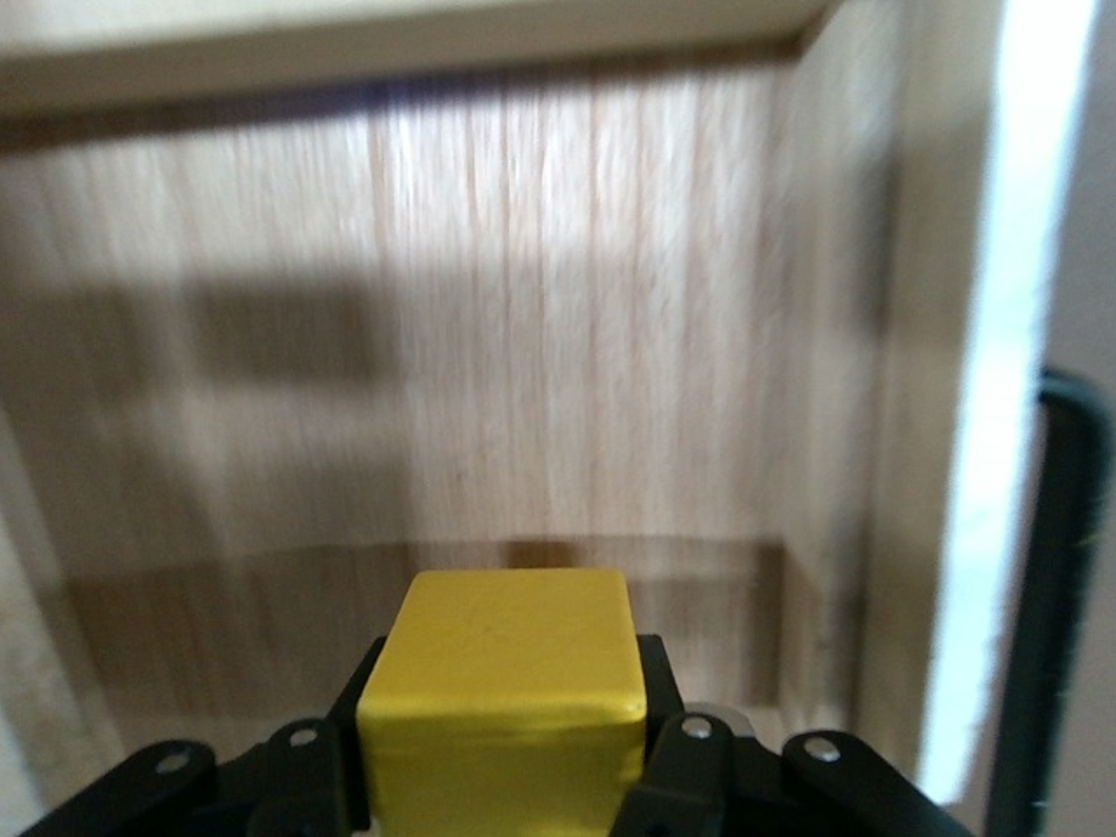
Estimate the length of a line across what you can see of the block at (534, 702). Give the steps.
Real size ≈ 4.7 cm
Endpoints: (360, 702), (646, 702)
Apparent size = 646 − 360 = 286 px
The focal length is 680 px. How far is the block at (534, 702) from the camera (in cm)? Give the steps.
Distance from the camera = focal length × real size / apparent size = 680 × 4.7 / 286 = 11.2 cm
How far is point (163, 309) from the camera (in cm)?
17.4
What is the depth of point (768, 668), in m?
0.189
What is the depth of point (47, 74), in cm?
12.2
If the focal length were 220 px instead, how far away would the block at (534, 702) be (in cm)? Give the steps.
Distance from the camera = focal length × real size / apparent size = 220 × 4.7 / 286 = 3.6 cm
